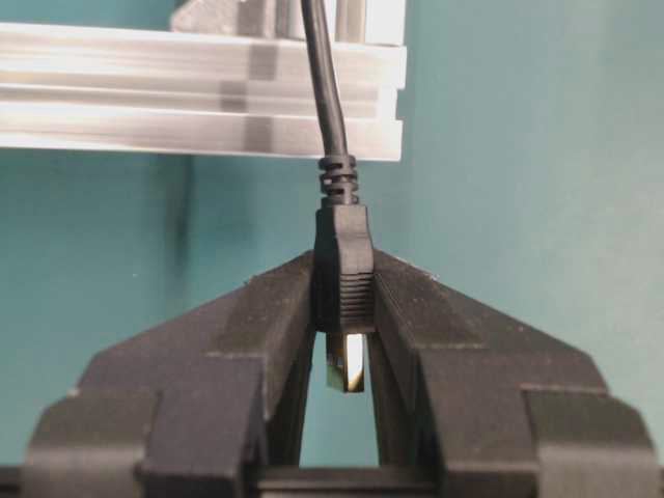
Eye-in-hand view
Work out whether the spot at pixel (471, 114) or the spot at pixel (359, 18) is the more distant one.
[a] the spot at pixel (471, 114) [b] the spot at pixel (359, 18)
a
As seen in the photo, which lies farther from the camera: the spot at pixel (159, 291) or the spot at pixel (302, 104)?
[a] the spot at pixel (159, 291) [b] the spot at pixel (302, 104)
a
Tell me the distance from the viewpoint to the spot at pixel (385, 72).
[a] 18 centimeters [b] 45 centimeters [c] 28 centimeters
a
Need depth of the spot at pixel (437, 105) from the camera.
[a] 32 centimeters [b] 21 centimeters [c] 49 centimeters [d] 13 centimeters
b
